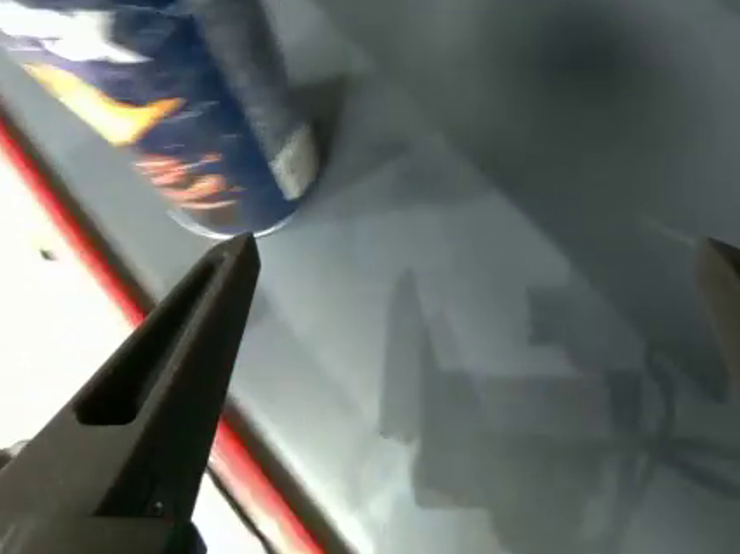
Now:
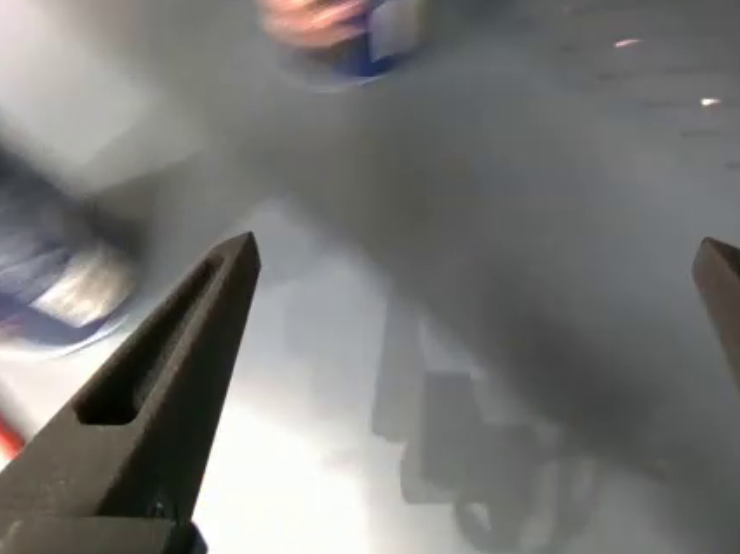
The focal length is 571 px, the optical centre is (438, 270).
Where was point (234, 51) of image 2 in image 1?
out of view
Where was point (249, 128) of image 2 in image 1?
[368, 8]
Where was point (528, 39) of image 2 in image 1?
out of view
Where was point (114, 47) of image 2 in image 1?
out of view
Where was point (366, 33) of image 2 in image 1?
out of view
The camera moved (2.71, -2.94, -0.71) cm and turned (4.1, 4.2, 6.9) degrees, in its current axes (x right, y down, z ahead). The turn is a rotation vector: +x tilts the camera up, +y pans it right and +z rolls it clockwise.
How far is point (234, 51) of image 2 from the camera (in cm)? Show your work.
Same point in image 1: out of view, so can't triangulate
Depth ≈ 30.5 cm
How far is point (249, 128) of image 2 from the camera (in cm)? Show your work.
Same point in image 1: (368, 8)
Lens distortion: small
Without the rotation = (368, 8) rotated by (-4.1, -4.2, -6.9) degrees = (300, 65)
Parallax in y = 65 - 128 = -63 px
Pixels from centre = 65 - 270 = -205 px
Depth = (focal length × move down - pixels from centre × move ahead) / parallax = (571 × (-2.94) - (-205) × (-0.71)) / (-63) = (-1678.74 - 145.55) / (-63) = -1824.29 / (-63) = 29.0 cm
